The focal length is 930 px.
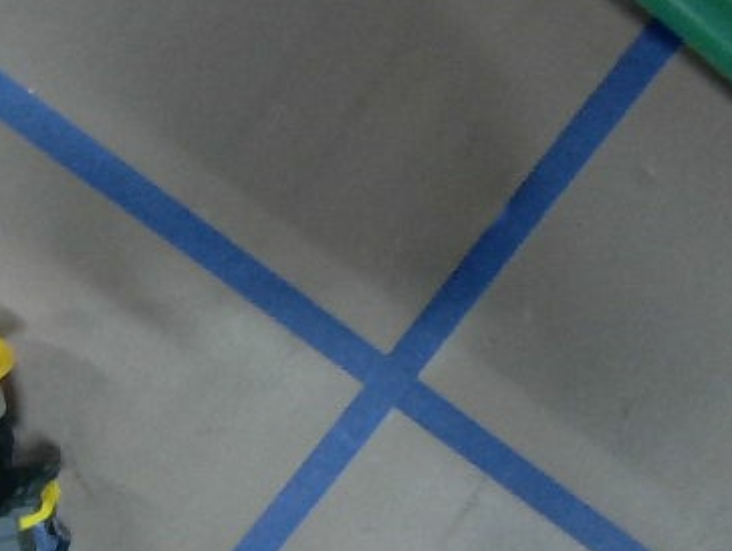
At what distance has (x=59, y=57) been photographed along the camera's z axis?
0.228 meters

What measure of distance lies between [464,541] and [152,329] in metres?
0.104

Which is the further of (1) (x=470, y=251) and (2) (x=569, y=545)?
(2) (x=569, y=545)

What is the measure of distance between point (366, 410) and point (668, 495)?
0.090 metres

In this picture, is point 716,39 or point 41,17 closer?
point 716,39

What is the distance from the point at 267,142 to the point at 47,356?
0.263 feet

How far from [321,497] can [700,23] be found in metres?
0.156

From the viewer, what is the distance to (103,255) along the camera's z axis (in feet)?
0.784

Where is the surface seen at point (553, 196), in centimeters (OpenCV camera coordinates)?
(4.9, -2.1, 24.4)

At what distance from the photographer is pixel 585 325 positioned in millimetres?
253

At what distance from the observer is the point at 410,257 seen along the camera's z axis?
0.245 m

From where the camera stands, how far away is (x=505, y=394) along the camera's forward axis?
25.6 cm

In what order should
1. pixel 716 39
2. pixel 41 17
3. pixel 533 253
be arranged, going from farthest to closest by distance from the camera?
pixel 533 253
pixel 41 17
pixel 716 39

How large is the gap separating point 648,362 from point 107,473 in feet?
0.489

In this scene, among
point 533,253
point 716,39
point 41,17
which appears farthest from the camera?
point 533,253

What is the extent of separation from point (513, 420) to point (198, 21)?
134 mm

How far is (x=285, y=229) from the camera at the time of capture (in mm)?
241

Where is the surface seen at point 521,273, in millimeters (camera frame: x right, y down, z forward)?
(41, -1, 248)

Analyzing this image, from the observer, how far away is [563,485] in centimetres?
26.3

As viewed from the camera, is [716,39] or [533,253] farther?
[533,253]

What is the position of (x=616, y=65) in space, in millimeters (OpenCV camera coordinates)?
(64, -54, 236)

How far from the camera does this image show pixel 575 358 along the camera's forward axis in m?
0.255

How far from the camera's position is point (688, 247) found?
250 mm
